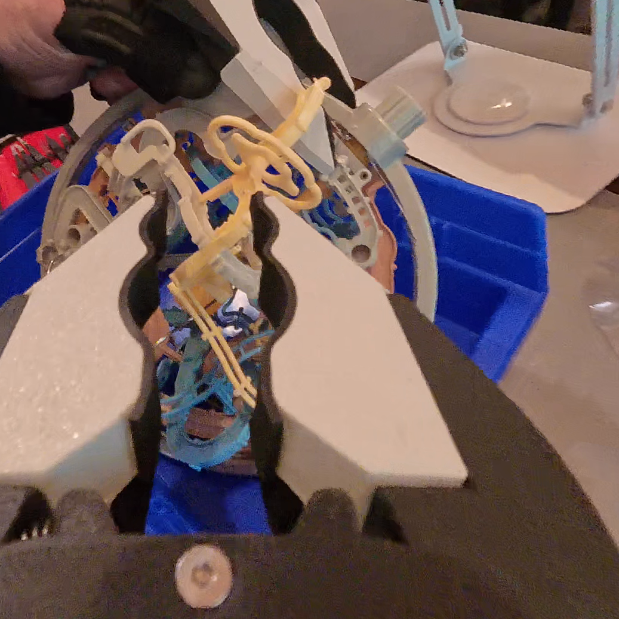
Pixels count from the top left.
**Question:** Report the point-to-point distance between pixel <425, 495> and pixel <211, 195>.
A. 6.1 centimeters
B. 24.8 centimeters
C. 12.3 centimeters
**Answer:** C. 12.3 centimeters

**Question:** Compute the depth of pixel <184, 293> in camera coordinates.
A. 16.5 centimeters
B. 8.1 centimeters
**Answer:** A. 16.5 centimeters

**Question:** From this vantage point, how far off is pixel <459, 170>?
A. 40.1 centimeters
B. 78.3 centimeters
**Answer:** A. 40.1 centimeters

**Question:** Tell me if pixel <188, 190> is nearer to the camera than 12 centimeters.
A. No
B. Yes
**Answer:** A. No

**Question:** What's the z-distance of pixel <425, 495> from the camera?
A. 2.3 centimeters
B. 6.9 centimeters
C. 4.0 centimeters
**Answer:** B. 6.9 centimeters

